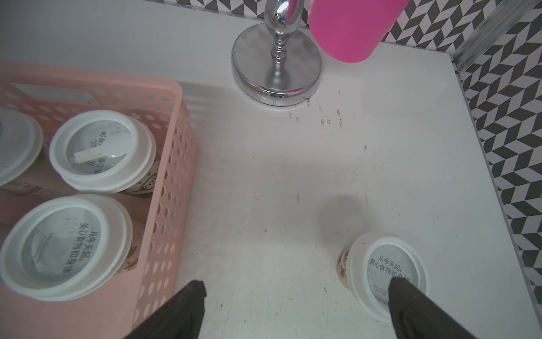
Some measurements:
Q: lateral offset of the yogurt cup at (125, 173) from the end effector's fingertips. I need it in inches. left 5.5 in
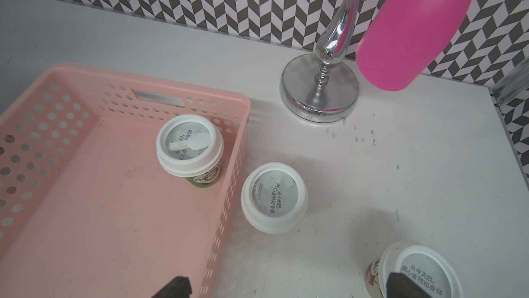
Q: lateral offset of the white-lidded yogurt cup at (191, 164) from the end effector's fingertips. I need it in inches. left 3.7 in
